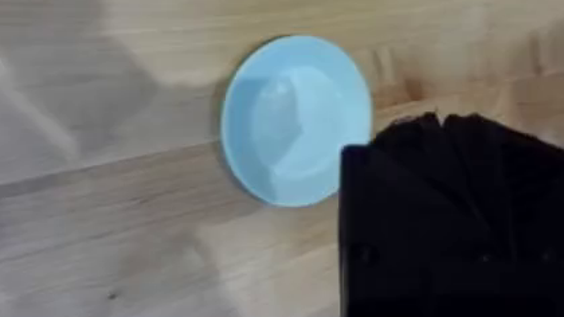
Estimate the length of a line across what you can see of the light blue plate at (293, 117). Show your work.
Real size ≈ 11.4 cm
Opposite edges: (249, 192), (337, 46)
Size in the image = sqrt((337 - 249)^2 + (192 - 46)^2) = 170 px
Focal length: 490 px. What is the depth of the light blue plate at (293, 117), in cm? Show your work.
Depth = focal length * real size / size in the image = 490 * 11.4 / 170 = 32.9 cm
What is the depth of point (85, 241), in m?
0.266
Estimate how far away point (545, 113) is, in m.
0.499
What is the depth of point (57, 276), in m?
0.260
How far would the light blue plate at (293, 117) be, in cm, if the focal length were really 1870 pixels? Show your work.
Depth = focal length * real size / size in the image = 1870 * 11.4 / 170 = 125.4 cm
